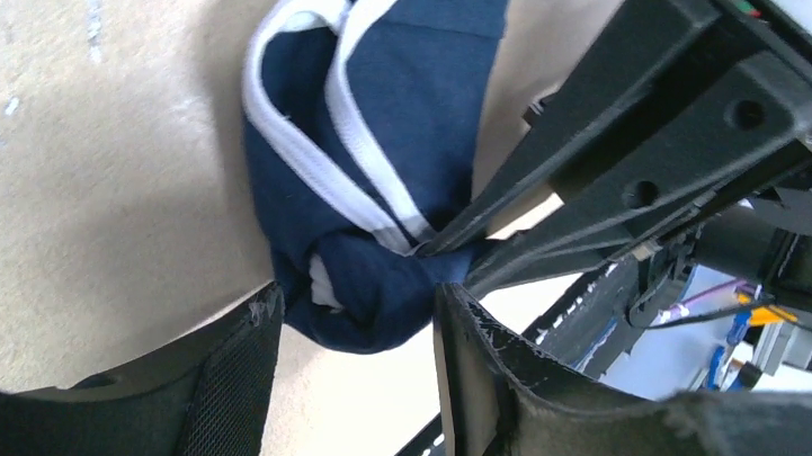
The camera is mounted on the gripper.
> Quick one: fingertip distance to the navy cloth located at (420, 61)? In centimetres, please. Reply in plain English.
The Euclidean distance from the gripper fingertips to the navy cloth located at (420, 61) is 7.5cm.
